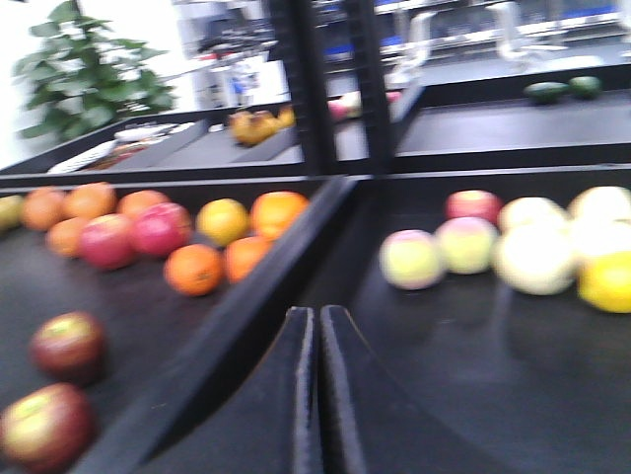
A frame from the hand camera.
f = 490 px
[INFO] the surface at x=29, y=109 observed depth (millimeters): 2854
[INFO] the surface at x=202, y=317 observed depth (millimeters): 669
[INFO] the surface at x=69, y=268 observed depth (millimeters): 906
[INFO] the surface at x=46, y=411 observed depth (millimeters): 426
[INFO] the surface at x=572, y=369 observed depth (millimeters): 475
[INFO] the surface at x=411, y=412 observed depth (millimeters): 75
